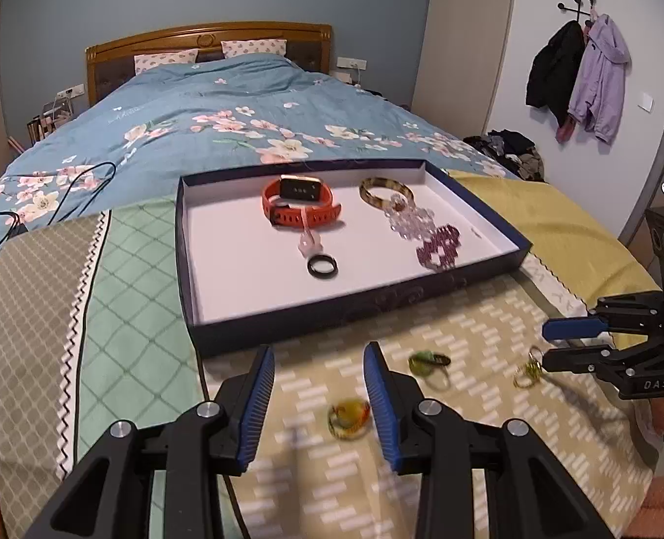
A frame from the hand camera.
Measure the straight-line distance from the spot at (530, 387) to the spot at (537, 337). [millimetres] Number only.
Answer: 53
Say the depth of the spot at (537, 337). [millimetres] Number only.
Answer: 201
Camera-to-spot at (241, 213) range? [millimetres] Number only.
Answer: 269
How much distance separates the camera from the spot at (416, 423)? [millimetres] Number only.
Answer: 74
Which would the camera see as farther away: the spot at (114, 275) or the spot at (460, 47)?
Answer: spot at (460, 47)
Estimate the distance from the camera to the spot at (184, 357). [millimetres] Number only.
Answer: 155
